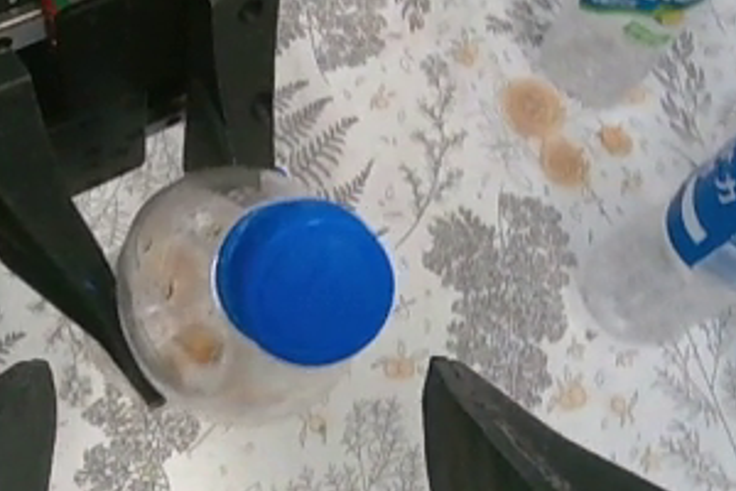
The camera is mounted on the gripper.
1. Is it the plain blue cap seen at x=305, y=276 or the blue label seen at x=729, y=234 that's closer to the camera?
the plain blue cap
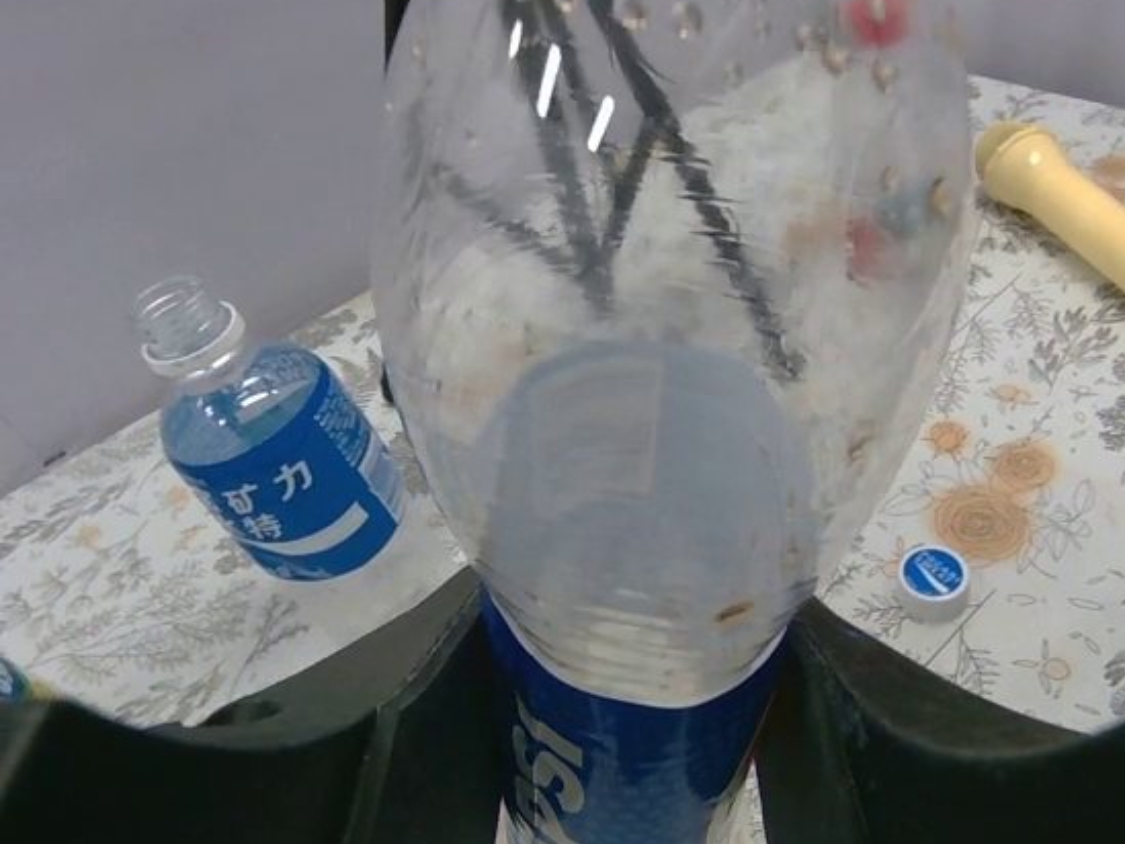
2. Is it the bottle seen at x=267, y=435 or the cap seen at x=931, y=572 that's closer to the camera?
the bottle
